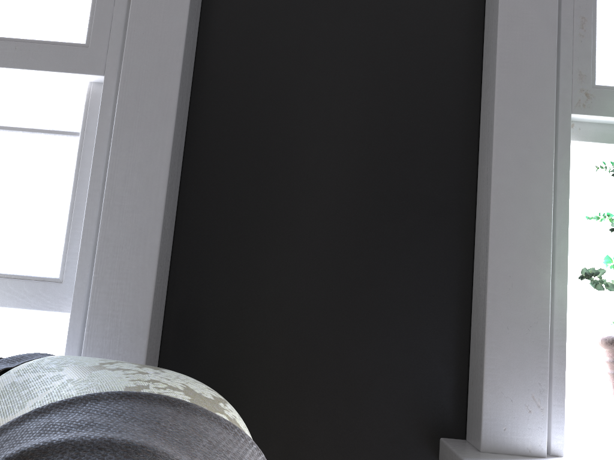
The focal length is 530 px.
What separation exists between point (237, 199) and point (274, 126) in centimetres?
27

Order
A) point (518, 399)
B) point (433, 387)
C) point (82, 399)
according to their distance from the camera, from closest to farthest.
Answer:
point (82, 399), point (518, 399), point (433, 387)

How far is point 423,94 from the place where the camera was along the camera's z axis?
1.71 m

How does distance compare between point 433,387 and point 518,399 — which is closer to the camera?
point 518,399

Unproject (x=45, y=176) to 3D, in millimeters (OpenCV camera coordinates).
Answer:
(-811, -198, 1651)

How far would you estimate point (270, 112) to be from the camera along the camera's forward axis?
5.61 ft

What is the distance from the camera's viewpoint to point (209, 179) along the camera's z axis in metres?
1.68

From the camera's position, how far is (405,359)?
160 centimetres

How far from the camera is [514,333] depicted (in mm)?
1476

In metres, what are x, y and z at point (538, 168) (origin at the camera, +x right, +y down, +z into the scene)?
(0.67, -0.21, 1.54)

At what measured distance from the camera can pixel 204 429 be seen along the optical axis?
1.95ft

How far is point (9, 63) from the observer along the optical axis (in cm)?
162

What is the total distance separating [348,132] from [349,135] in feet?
0.03

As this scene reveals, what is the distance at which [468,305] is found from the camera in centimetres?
163

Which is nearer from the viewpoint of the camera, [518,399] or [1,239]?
[518,399]

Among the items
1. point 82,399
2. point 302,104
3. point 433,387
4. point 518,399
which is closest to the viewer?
point 82,399

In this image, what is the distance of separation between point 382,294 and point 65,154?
3.54 feet

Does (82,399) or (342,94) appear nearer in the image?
(82,399)

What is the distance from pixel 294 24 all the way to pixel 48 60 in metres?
0.77

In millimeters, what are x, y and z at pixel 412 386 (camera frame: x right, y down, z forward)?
(317, 438, 1594)

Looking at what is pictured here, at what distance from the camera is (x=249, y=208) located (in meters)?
1.67

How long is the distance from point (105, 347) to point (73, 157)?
2.00 feet

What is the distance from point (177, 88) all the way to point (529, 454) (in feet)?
4.69
